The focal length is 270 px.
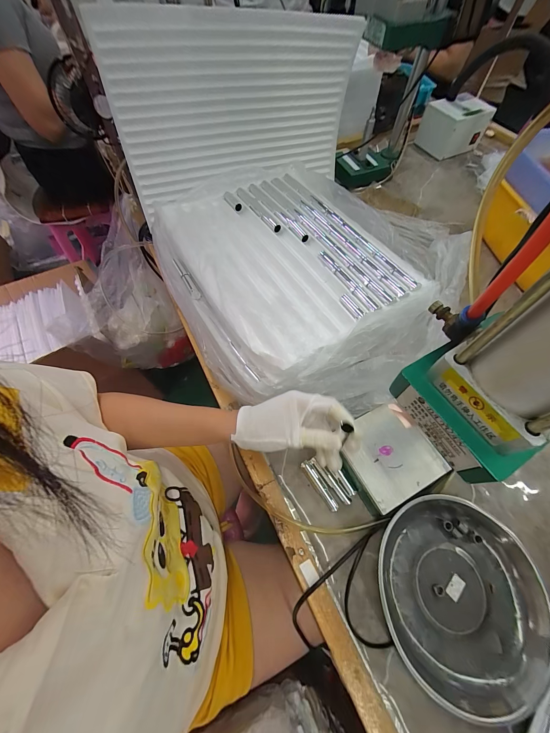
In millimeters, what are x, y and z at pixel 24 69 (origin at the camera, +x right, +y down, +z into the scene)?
(-662, -786, 729)

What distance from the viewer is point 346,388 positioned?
43.4 centimetres

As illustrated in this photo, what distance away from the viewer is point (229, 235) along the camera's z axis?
0.515 meters

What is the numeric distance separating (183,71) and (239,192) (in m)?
0.198

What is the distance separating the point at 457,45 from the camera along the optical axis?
967 millimetres

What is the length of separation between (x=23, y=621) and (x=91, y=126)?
86.6 cm

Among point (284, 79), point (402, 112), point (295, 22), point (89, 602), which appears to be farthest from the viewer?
point (402, 112)

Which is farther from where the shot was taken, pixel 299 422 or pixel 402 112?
pixel 402 112

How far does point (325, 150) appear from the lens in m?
0.695

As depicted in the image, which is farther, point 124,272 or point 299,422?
point 124,272

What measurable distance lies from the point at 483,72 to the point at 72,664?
4.809ft

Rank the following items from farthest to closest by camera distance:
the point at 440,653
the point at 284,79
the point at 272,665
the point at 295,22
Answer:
the point at 284,79 > the point at 295,22 > the point at 272,665 > the point at 440,653

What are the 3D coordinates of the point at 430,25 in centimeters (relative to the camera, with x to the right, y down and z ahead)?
(31.6, -69.2, 54.9)

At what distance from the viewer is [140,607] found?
0.233 m

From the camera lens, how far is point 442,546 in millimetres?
375

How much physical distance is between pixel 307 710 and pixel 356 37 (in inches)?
46.50

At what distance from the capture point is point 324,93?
23.59 inches

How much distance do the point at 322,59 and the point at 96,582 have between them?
34.52 inches

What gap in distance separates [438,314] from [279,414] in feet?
0.629

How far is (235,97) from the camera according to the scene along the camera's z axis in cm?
54.1

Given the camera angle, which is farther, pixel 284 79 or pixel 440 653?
pixel 284 79

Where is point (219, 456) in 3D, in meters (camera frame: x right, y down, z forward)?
(-0.119, 0.193, 0.589)

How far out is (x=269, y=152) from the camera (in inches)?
25.03
